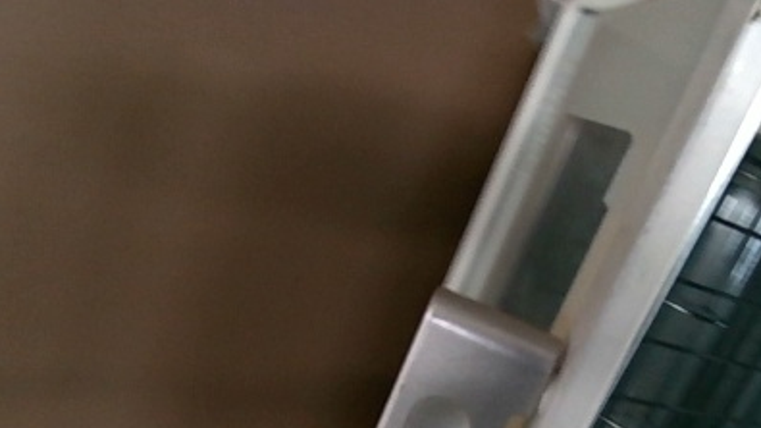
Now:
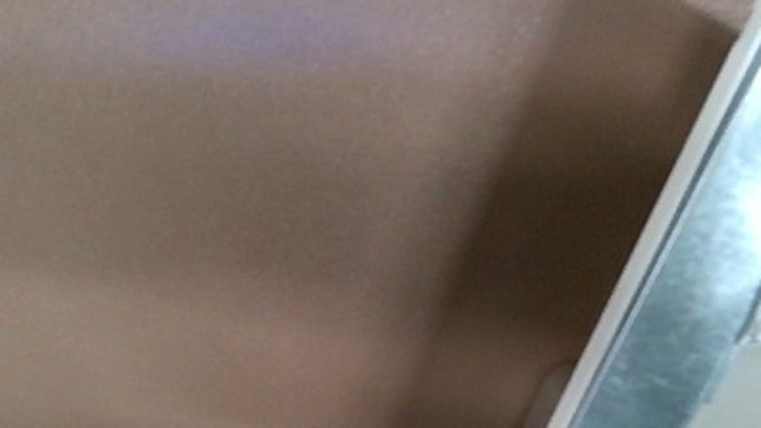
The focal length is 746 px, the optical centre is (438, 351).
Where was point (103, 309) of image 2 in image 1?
out of view
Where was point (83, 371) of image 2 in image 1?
out of view
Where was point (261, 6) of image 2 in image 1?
out of view
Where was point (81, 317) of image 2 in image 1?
out of view
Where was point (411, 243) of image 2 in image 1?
out of view
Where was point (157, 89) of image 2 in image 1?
out of view
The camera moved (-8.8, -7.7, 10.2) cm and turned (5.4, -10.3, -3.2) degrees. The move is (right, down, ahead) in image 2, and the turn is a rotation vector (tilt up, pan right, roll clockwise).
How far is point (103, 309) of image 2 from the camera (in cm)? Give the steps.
Match in image 1: out of view, so can't triangulate
Depth by eye ≈ 12.2 cm
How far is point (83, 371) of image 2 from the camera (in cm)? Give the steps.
Match in image 1: out of view, so can't triangulate
Depth by eye ≈ 12.5 cm
